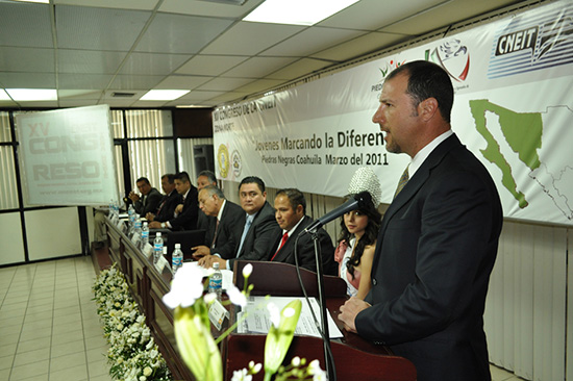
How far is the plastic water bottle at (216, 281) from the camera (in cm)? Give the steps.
Edge pixels: (218, 262), (218, 300)
True size across the view ~ 17.9 cm
Size in pixels = 300 - 262 = 38 px
Focal length ~ 400 px
Distance = focal length * true size / size in pixels = 400 * 17.9 / 38 = 188.4 cm
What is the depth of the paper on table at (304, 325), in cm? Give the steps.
Edge pixels: (237, 313), (334, 319)
True size across the view ~ 27.2 cm
Size in pixels = sqrt((334 - 237)**2 + (319 - 313)**2) = 97 px
Distance = focal length * true size / size in pixels = 400 * 27.2 / 97 = 112.2 cm
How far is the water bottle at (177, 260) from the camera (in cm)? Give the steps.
Edge pixels: (176, 243), (175, 272)
True size across the view ~ 19.0 cm
Size in pixels = sqrt((176 - 175)**2 + (272 - 243)**2) = 29 px
Distance = focal length * true size / size in pixels = 400 * 19.0 / 29 = 262.1 cm
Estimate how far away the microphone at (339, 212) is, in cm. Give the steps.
Edge pixels: (305, 229), (372, 200)
True size across the view ~ 20.0 cm
Size in pixels = sqrt((372 - 305)**2 + (229 - 200)**2) = 73 px
Distance = focal length * true size / size in pixels = 400 * 20.0 / 73 = 109.6 cm
